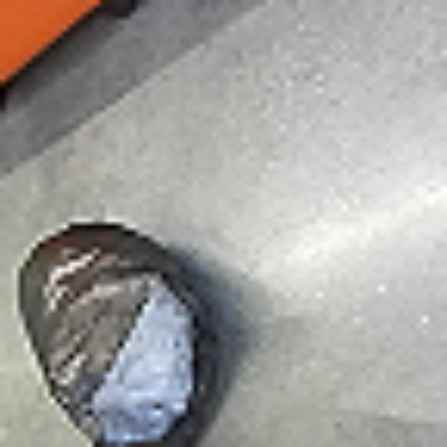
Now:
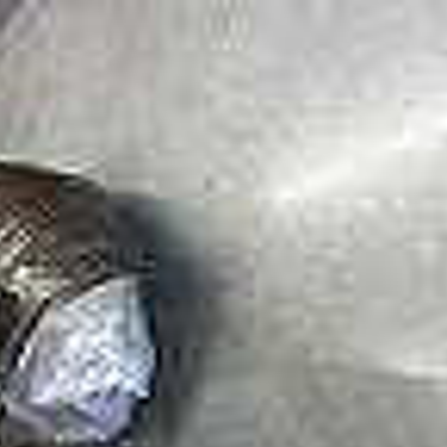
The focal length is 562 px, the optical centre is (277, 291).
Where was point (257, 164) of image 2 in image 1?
[294, 253]
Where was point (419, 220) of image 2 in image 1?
[418, 297]
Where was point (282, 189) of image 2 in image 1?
[312, 267]
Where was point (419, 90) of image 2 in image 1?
[417, 208]
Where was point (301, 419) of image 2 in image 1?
out of view
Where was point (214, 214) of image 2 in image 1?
[258, 289]
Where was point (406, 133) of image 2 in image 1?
[409, 238]
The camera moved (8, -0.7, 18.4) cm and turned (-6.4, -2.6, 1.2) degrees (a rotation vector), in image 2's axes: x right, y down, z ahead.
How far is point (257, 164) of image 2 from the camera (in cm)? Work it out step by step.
In image 1: (294, 253)
Lens distortion: small
With the camera's turn undone = (294, 253) rotated by (6.4, 2.6, -1.2) degrees = (319, 188)
Parallax in x = 319 - 257 = 62 px
Pixels from centre = 319 - 277 = 42 px
Depth = (focal length * move right - pixels from centre * move ahead) / parallax = (562 * 8 - 42 * 18.4) / 62 = (4496 - 772.8) / 62 = 3723.2 / 62 = 60.1 cm
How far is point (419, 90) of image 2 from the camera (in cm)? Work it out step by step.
In image 1: (417, 208)
Lens distortion: small
With the camera's turn undone = (417, 208) rotated by (6.4, 2.6, -1.2) degrees = (446, 138)
Parallax in y = 138 - 90 = 48 px
Pixels from centre = 138 - 291 = -153 px
Depth = (focal length * move down - pixels from centre * move ahead) / parallax = (562 * (-0.7) - (-153) * 18.4) / 48 = (-393.4 - (-2815.2)) / 48 = 2421.8 / 48 = 50.5 cm
